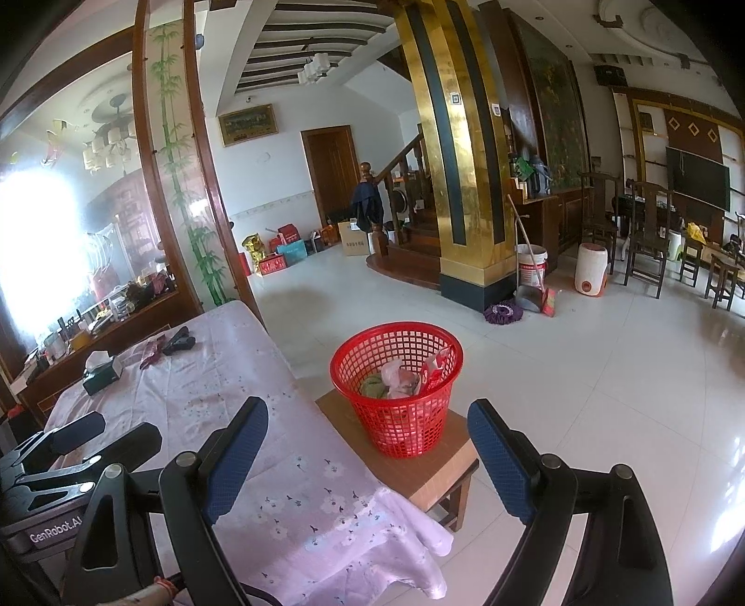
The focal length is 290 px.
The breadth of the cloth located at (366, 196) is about thirty-four centimetres.
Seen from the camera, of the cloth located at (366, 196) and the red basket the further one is the cloth.
